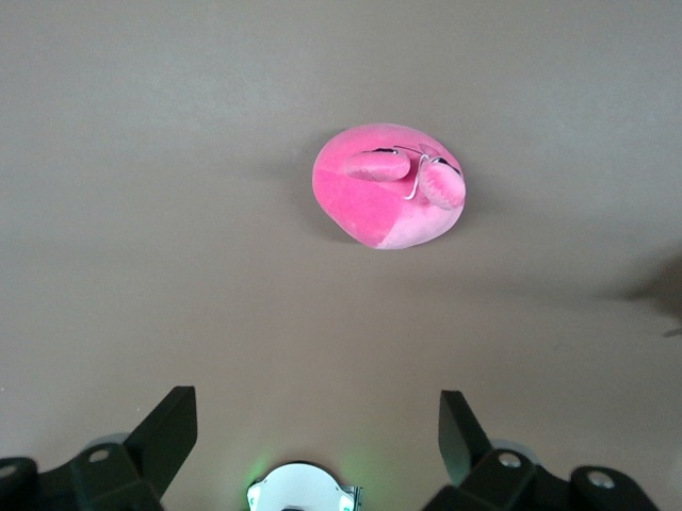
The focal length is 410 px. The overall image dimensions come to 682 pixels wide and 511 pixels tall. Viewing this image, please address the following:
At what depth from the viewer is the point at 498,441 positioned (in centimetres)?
65.9

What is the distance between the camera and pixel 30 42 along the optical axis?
0.545 metres

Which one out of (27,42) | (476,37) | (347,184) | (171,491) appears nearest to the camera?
(347,184)

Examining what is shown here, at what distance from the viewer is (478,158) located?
0.552 m

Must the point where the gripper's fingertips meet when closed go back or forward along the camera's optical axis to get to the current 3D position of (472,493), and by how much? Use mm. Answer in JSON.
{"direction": "back", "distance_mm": 74}

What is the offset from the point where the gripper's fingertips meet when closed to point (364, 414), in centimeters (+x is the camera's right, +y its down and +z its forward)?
(4.4, 18.7, 49.8)

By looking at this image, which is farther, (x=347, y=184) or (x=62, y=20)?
(x=62, y=20)

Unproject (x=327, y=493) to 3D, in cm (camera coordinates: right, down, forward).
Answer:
(-2.7, 39.0, 68.4)

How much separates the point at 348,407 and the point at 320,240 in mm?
276

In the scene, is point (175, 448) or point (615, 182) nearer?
point (175, 448)

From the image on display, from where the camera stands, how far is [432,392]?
0.645 metres

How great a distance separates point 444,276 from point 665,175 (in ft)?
1.044

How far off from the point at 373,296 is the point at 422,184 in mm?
251

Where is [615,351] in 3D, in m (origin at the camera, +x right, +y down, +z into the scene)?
(0.407, 0.138, 0.613)

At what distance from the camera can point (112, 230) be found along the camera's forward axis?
23.85 inches

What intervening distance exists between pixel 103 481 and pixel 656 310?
713 millimetres

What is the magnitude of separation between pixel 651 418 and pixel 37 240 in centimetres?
98.1

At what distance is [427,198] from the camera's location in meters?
0.405

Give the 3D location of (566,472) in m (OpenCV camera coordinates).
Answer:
(0.365, 0.349, 0.672)

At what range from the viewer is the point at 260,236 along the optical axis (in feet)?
1.956

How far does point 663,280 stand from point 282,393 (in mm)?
587

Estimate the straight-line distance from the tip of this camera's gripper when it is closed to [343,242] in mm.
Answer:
437

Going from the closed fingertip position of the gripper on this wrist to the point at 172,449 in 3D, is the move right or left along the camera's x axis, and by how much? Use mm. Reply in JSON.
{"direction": "left", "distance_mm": 45}

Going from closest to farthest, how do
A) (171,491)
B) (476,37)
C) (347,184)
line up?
(347,184), (476,37), (171,491)

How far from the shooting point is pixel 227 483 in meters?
0.715

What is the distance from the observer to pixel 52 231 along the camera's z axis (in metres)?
0.612
